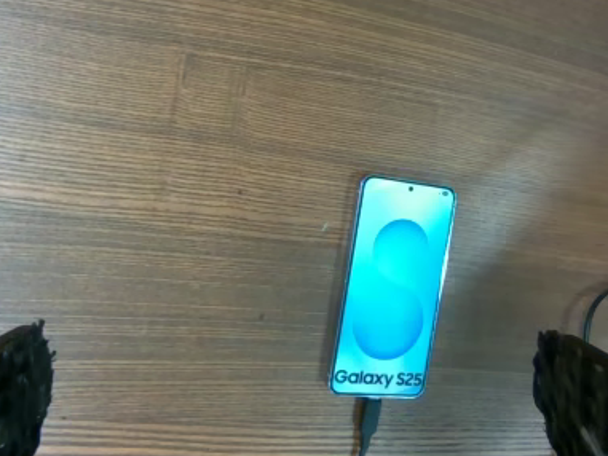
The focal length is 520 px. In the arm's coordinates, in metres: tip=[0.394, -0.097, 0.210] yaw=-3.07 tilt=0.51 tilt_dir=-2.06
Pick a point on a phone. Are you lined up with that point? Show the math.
Phone: at (406, 208)
Where the gripper would land: (192, 221)
Gap right in the picture ≈ 0.138 m
Gap up in the picture ≈ 0.006 m
Picture right, in the arm's axes = (cos(yaw), sin(yaw)) = (cos(-3.07), sin(-3.07)) = (-0.997, -0.072)
Picture up, in the arm's axes = (-sin(yaw), cos(yaw)) = (0.072, -0.997)
Move = gap right × picture right + gap up × picture up = 0.138 × (-0.997, -0.072) + 0.006 × (0.072, -0.997) = (-0.137, -0.016) m
New position = tip + move = (0.394, -0.097) + (-0.137, -0.016) = (0.257, -0.113) m
Length of the move = √((-0.137)² + (-0.016)²) = 0.138 m
Lined up (within 0.02 m)? 0.138 ≥ 0.02, so no
